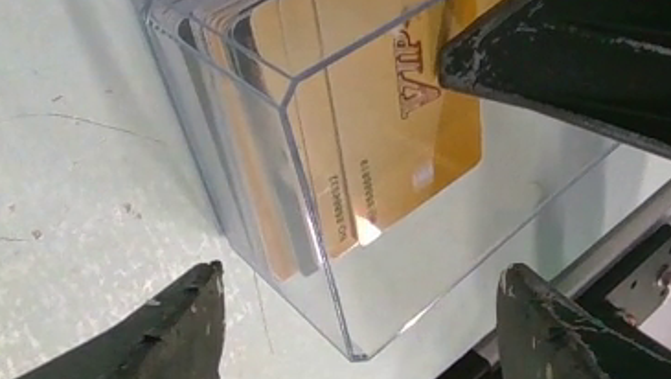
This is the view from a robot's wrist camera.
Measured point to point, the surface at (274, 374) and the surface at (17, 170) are 13.9cm apart.
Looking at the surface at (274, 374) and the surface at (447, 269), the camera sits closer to the surface at (274, 374).
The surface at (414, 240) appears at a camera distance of 32.0cm.
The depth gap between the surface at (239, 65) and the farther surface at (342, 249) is 5.2cm.
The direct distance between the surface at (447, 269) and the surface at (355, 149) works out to 14.6cm.
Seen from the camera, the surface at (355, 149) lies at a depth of 21.6cm.
